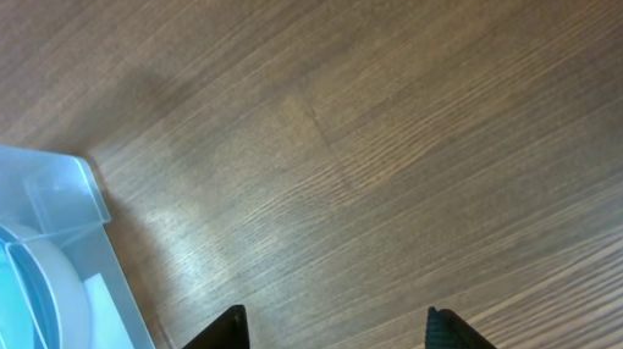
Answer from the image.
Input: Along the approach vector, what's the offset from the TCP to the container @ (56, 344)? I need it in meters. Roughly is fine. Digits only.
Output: 0.15
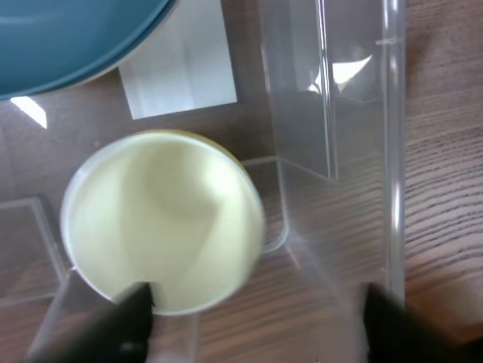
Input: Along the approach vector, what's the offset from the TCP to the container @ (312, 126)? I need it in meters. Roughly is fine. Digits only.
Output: 0.16
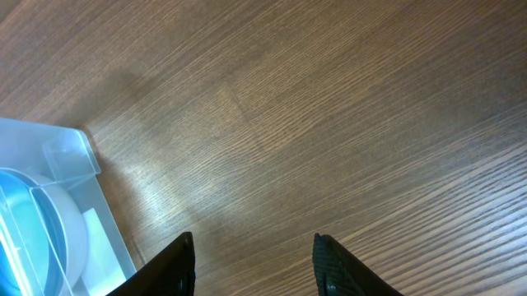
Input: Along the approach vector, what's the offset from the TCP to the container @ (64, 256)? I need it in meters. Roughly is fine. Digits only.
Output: 0.15
